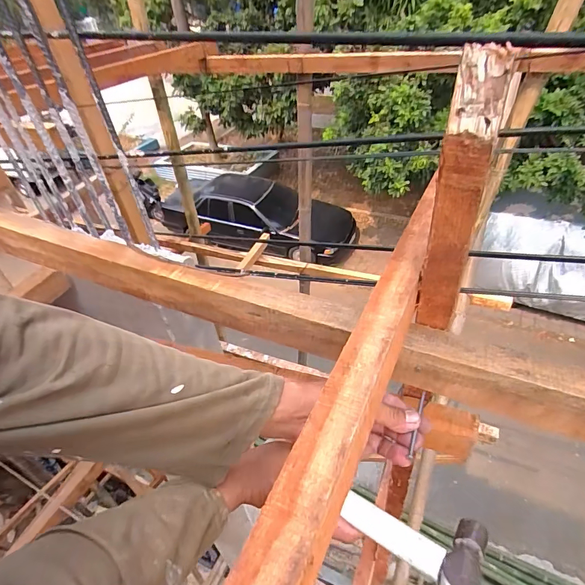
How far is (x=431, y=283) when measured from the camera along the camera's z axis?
38.0 centimetres

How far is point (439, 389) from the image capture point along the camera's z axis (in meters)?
0.411

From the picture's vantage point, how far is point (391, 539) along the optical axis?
34.4 centimetres

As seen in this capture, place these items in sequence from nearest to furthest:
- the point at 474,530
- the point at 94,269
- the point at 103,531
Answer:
the point at 103,531, the point at 474,530, the point at 94,269

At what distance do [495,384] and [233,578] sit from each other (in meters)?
0.291

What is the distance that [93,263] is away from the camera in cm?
54.3

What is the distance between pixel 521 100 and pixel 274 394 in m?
1.522

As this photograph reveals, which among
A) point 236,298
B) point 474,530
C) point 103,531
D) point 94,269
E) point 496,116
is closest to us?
point 496,116

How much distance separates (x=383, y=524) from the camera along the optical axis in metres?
0.355

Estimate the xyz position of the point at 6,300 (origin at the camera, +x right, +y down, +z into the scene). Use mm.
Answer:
(-192, 5, 261)

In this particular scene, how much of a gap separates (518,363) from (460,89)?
0.254m

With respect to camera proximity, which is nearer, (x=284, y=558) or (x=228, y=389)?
(x=284, y=558)

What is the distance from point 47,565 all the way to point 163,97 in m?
2.479

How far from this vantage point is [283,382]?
1.177 feet

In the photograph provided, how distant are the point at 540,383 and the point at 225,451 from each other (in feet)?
0.955

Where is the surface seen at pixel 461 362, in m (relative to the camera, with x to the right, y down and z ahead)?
(0.165, 0.068, 0.379)

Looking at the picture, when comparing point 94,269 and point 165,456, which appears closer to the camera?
point 165,456

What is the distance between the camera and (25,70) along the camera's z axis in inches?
25.19

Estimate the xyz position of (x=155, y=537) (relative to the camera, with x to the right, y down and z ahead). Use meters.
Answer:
(-0.110, 0.197, 0.313)

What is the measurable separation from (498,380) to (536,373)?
3.4 cm

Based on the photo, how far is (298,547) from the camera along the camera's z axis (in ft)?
0.699

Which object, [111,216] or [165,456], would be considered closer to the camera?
[165,456]

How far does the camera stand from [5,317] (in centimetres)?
25.5
